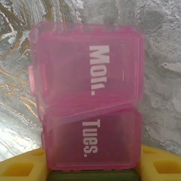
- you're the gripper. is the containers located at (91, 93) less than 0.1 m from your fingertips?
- Yes.
